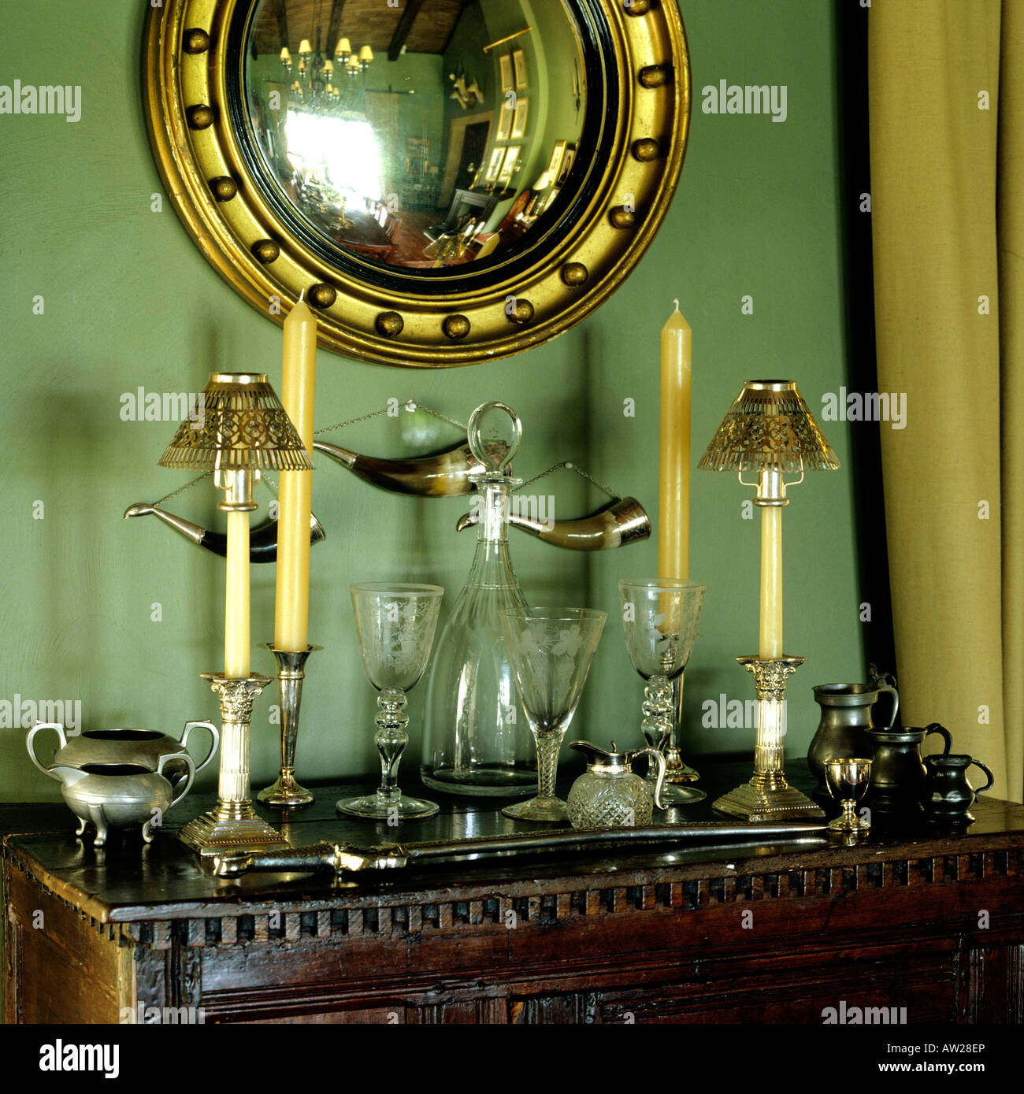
physical length of the brass candlestick seen at (235, 469) = 0.38 m
physical length of the cream candle seen at (297, 487) = 0.31 m
physical length of the glass goblet seen at (393, 676) = 0.20 m
physical length of the glass decanter = 0.36 m
the cream candle seen at (297, 487) - width = 0.03 m
